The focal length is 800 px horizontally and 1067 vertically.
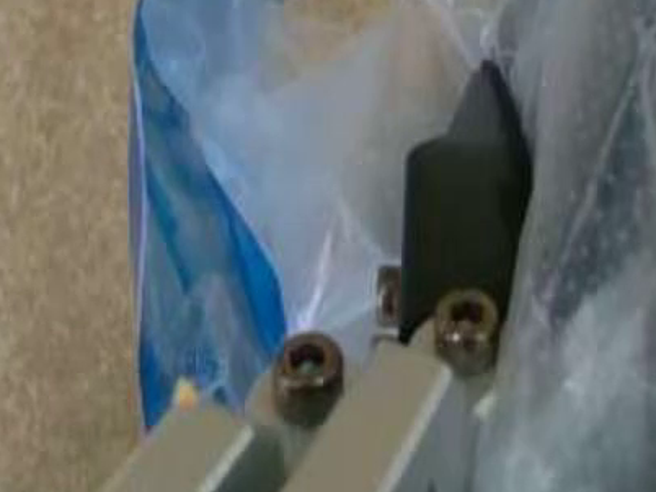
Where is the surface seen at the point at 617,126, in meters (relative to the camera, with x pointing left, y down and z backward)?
(-0.036, -0.011, -0.094)

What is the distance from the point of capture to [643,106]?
0.094 metres

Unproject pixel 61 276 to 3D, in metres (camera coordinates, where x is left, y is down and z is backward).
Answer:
(0.145, 0.011, -0.467)

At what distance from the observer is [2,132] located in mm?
486

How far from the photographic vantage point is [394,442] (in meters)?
0.082

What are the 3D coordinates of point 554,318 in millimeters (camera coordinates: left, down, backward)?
(-28, 7, -95)

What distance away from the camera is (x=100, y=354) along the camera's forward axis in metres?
0.457

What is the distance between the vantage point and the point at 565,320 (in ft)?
0.311

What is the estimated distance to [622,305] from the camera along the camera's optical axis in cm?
9.3

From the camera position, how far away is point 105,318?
462 millimetres

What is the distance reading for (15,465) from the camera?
44.2cm

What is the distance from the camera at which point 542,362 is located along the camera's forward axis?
3.72 inches
